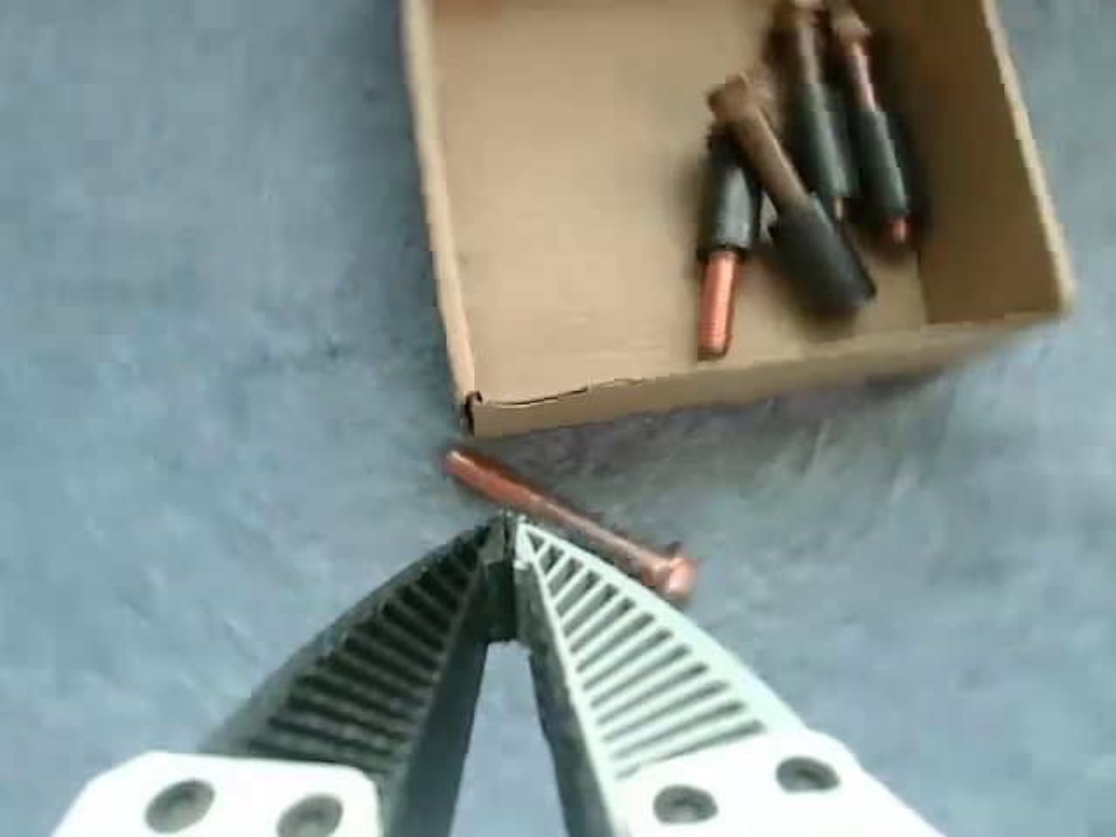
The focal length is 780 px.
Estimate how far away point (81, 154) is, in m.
0.246
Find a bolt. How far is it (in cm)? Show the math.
Position in the image: (569, 520)
Opposite edges: (453, 450), (692, 583)
Span in pixels = sqrt((692 - 453)^2 + (583 - 450)^2) = 274 px
Real span ≈ 7.8 cm
Depth = focal length * real span / span in pixels = 780 * 7.8 / 274 = 22.2 cm
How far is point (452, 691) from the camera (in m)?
0.100
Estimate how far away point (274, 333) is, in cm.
23.6
